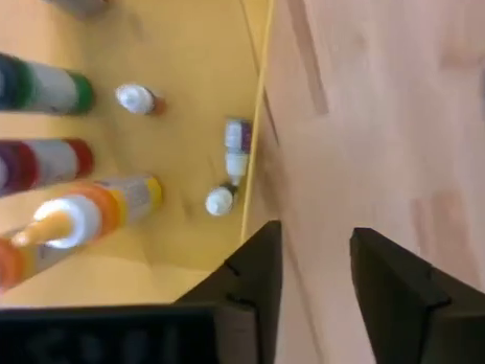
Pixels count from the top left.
Say the depth of the loose white cap at column 136, row 98. Round it.
9 inches.
How far should the hand move laterally to line up with the loose white cap at column 136, row 98? Round it.
Left 4 inches.
